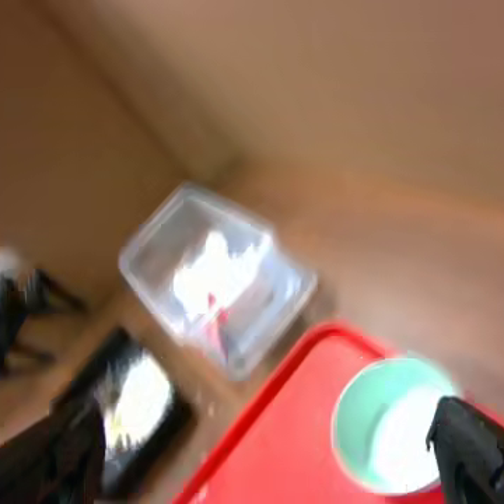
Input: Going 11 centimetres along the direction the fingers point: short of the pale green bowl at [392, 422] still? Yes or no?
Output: Yes.
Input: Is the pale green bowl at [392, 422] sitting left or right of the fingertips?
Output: right
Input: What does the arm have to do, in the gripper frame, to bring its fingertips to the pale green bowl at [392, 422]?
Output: 12.1 centimetres to the right, 26.9 centimetres down, 26.6 centimetres forward.
